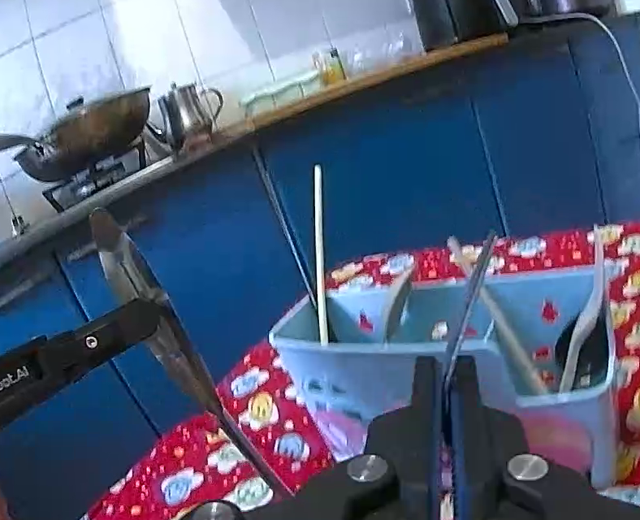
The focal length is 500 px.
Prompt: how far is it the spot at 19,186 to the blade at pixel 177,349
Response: 1091 mm

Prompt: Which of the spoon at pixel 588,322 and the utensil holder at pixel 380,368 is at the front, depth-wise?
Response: the spoon

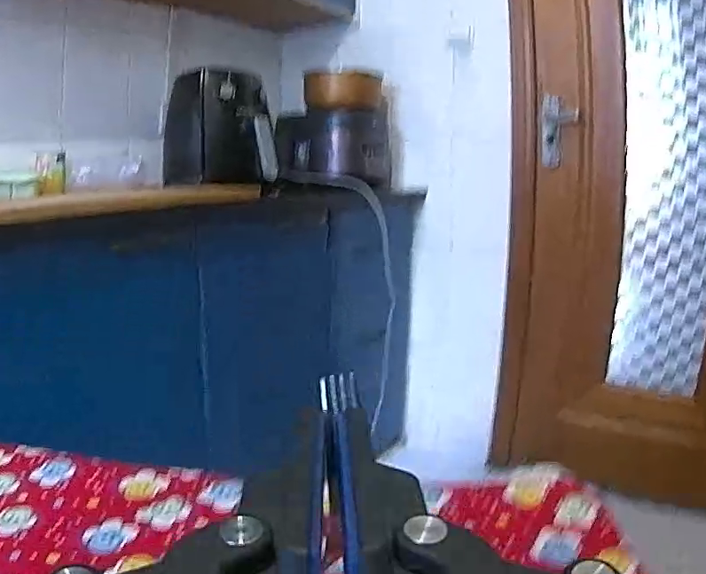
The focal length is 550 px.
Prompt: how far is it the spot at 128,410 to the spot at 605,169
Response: 1174 mm

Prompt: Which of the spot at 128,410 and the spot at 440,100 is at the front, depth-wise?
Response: the spot at 128,410

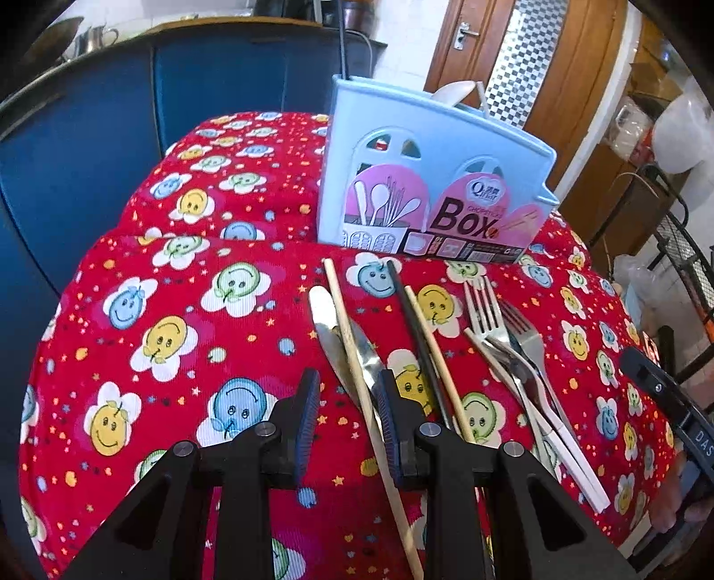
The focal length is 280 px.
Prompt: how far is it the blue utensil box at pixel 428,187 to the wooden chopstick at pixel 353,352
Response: 105 mm

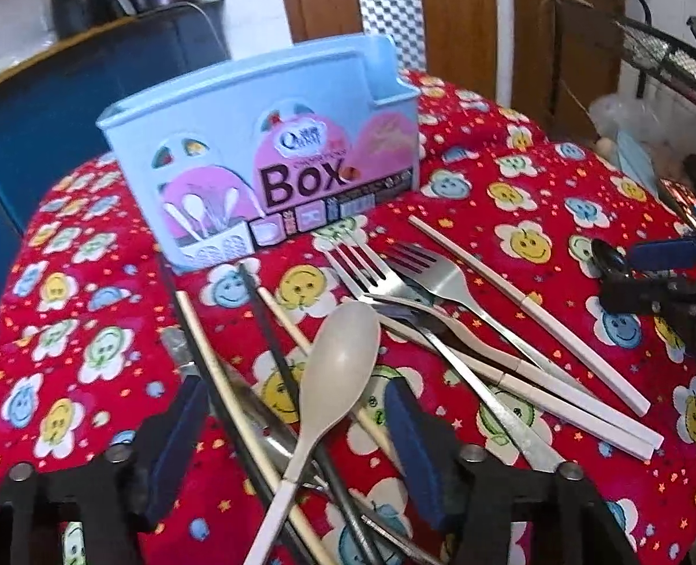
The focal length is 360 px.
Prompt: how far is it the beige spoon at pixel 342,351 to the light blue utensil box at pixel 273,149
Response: 111 mm

